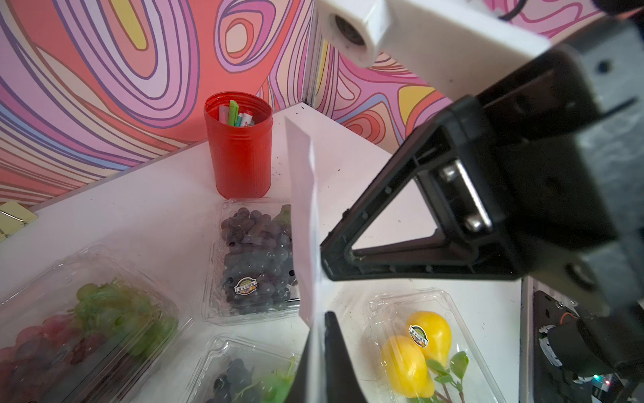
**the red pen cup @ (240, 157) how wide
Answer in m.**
0.101 m.

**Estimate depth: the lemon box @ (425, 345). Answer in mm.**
272 mm.

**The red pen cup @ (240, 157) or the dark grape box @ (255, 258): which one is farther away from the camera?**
The red pen cup.

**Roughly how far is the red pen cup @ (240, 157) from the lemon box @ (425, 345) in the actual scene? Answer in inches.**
14.2 in.

